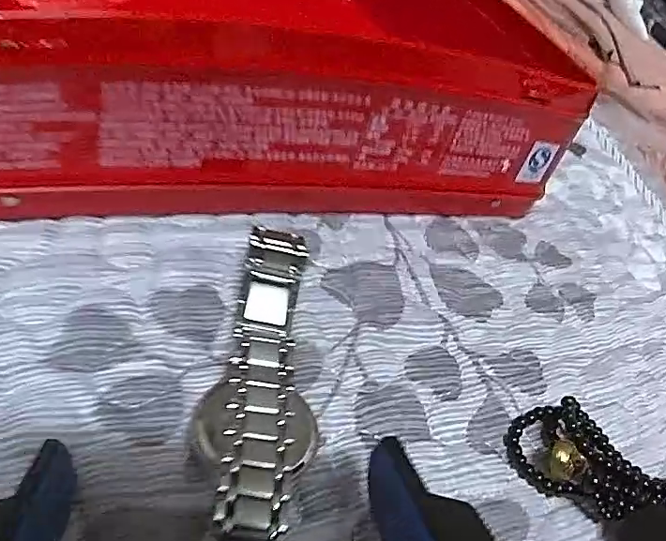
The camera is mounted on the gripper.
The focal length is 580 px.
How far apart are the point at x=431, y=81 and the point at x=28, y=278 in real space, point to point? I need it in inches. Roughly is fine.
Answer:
5 inches
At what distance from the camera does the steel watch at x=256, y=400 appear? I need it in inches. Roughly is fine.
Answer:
5 inches
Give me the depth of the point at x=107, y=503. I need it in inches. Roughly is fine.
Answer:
4 inches
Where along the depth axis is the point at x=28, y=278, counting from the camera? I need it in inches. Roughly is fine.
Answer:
6 inches
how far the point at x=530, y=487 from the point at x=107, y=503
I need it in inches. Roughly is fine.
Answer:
4 inches
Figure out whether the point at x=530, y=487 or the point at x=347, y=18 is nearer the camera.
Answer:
The point at x=530, y=487
